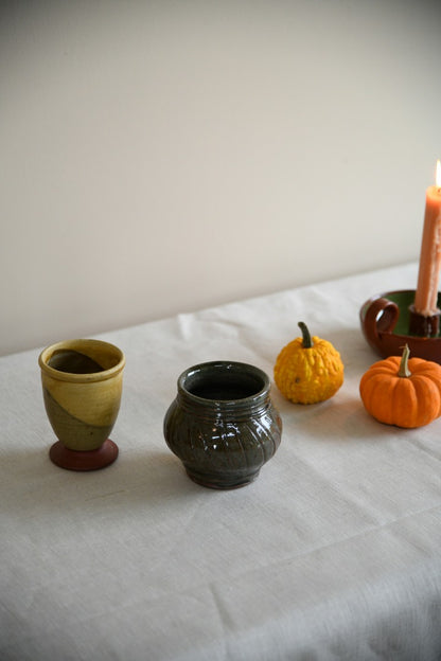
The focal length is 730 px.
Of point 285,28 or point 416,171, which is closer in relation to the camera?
point 285,28

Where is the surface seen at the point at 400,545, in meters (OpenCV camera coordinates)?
(0.16, 0.19, 0.65)

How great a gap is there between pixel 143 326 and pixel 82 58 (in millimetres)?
396

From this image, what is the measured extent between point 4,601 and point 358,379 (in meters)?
0.53

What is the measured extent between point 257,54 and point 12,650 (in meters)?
0.96

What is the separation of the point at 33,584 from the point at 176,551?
0.12 meters

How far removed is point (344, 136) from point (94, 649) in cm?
103

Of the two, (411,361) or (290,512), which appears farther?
(411,361)

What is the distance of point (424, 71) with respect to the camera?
1372 mm

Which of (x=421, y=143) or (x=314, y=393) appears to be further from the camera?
(x=421, y=143)

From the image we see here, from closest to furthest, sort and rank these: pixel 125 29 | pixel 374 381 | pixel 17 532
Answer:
pixel 17 532
pixel 374 381
pixel 125 29

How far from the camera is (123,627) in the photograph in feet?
1.85

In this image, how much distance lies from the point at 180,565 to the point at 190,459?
107 millimetres

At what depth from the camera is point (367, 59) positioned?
1297mm

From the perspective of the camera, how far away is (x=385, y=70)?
1.32m

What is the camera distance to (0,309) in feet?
3.74

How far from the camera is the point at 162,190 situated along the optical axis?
1190 mm

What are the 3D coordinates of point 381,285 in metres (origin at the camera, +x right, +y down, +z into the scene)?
(0.27, -0.08, 1.24)

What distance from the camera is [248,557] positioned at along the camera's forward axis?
2.08ft

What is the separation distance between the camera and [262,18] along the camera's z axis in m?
1.16

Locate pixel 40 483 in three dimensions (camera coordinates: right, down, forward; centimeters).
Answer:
(-18, 15, 73)

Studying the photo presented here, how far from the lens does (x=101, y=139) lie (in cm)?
111

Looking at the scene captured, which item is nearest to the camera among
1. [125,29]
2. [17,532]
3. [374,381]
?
[17,532]
